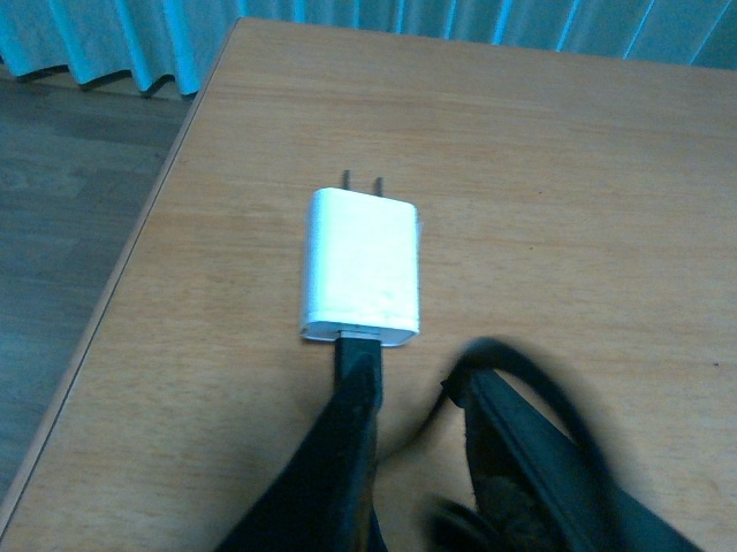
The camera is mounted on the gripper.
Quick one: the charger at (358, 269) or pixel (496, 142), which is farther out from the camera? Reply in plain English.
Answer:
Of pixel (496, 142) and the charger at (358, 269), the one sitting further away is pixel (496, 142).
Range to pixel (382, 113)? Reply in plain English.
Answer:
Pixel (382, 113) sits 28.7cm from the camera.
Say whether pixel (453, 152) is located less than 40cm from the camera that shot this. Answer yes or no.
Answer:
yes
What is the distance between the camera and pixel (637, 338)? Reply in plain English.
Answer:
From the lens, pixel (637, 338) is about 18.4cm away.
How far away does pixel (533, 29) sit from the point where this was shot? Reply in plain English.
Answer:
The camera sees pixel (533, 29) at a depth of 107.6cm.
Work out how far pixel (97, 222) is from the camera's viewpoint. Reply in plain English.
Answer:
The distance from the camera to pixel (97, 222) is 90.8cm.
